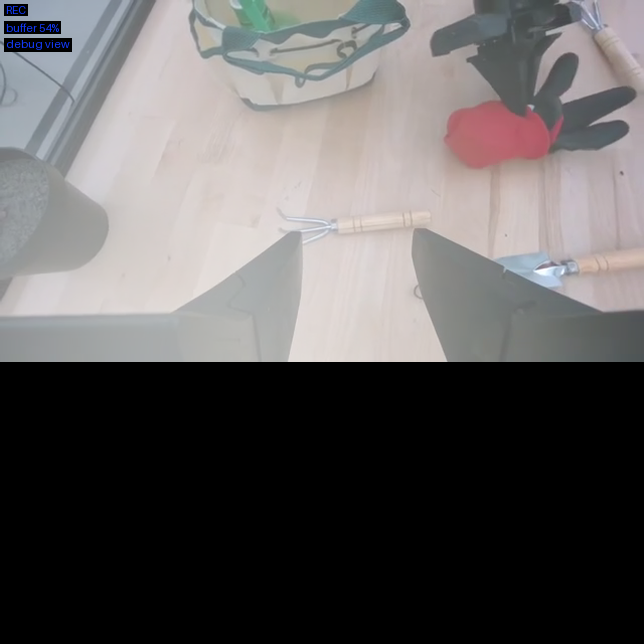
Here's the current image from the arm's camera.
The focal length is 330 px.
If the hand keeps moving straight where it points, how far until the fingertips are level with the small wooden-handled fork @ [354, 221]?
20.1cm

